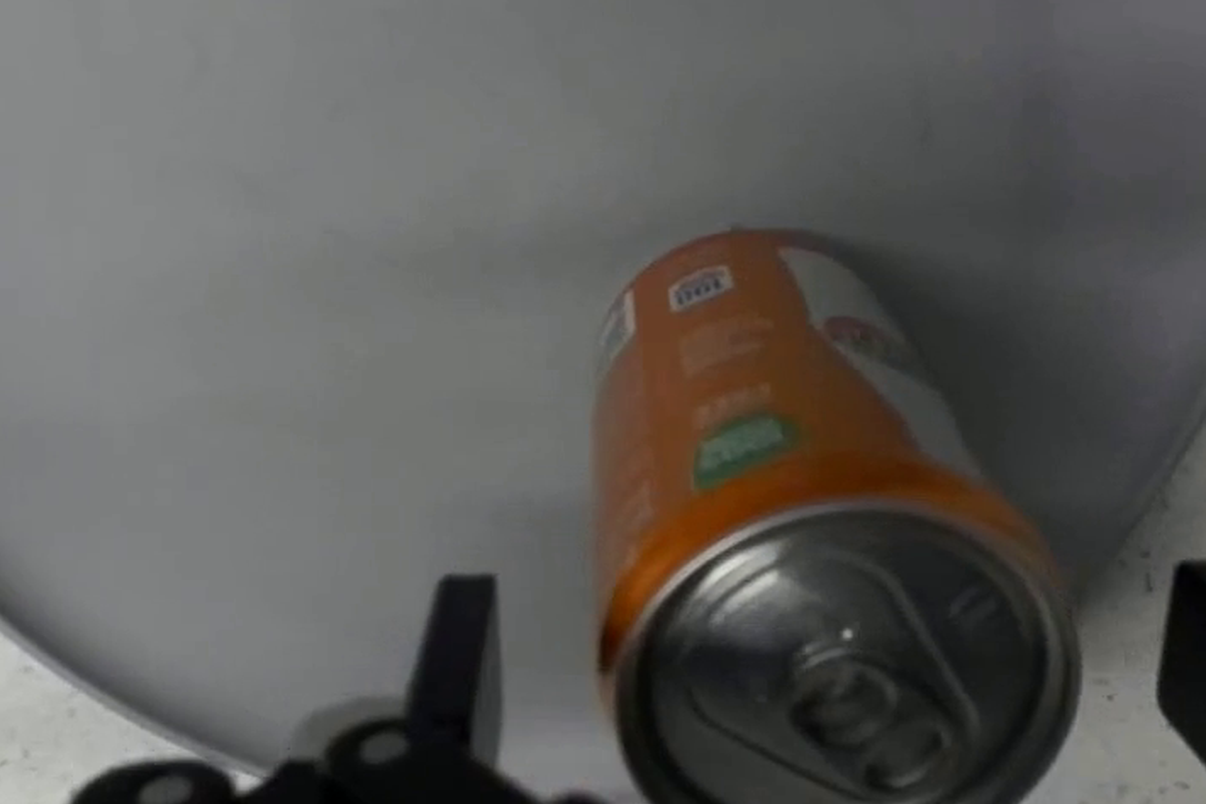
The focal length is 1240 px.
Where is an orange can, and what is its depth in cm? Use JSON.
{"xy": [833, 638], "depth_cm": 14.1}
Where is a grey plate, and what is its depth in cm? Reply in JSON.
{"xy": [216, 163], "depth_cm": 22.1}
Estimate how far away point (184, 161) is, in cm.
22.1
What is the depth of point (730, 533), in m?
0.136
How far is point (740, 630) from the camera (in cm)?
14.0
